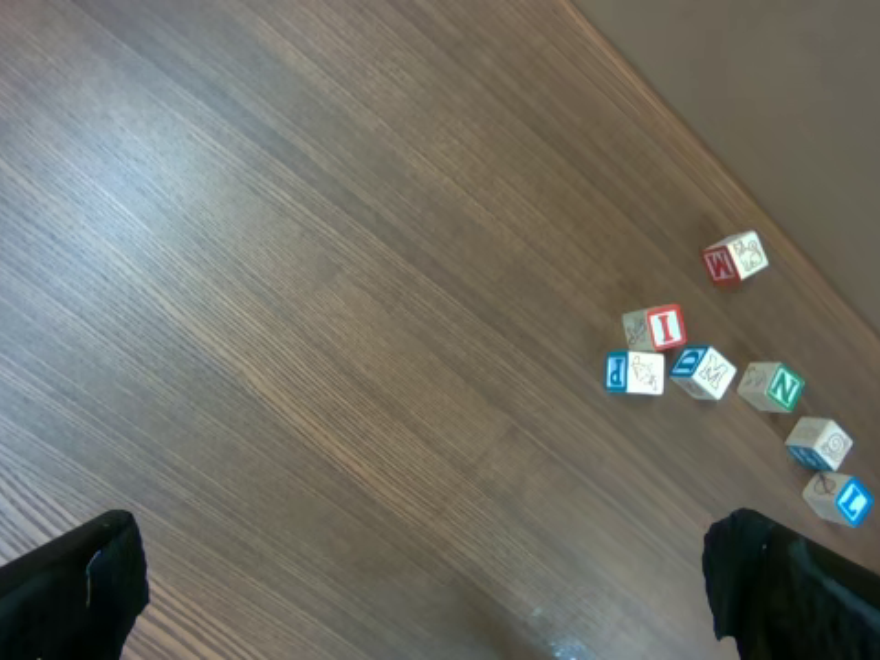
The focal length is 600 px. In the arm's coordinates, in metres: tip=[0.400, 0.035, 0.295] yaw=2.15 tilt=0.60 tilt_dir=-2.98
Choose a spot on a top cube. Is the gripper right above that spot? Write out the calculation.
Top cube: at (734, 257)
Spot straight below the gripper: (308, 420)
Offset right in the image ≈ 0.318 m
Offset up in the image ≈ 0.124 m
Image right, in the arm's axes = (cos(yaw), sin(yaw)) = (cos(2.15), sin(2.15)) = (-0.547, 0.837)
Image up, in the arm's axes = (-sin(yaw), cos(yaw)) = (-0.837, -0.547)
Move = offset right × image right + offset up × image up = 0.318 × (-0.547, 0.837) + 0.124 × (-0.837, -0.547) = (-0.278, 0.198) m
Target = tip + move = (0.400, 0.035) + (-0.278, 0.198) = (0.122, 0.233) m
Length of the move = √((-0.278)² + 0.198²) = 0.341 m
Lined up (within 0.02 m)? 0.341 ≥ 0.02, so no
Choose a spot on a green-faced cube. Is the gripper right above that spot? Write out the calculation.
Green-faced cube: at (770, 387)
Spot straight below the gripper: (308, 420)
Offset right in the image ≈ 0.349 m
Offset up in the image ≈ 0.024 m
Image right, in the arm's axes = (cos(yaw), sin(yaw)) = (cos(2.15), sin(2.15)) = (-0.547, 0.837)
Image up, in the arm's axes = (-sin(yaw), cos(yaw)) = (-0.837, -0.547)
Move = offset right × image right + offset up × image up = 0.349 × (-0.547, 0.837) + 0.024 × (-0.837, -0.547) = (-0.211, 0.279) m
Target = tip + move = (0.400, 0.035) + (-0.211, 0.279) = (0.189, 0.314) m
Length of the move = √((-0.211)² + 0.279²) = 0.350 m
Lined up (within 0.02 m)? 0.350 ≥ 0.02, so no
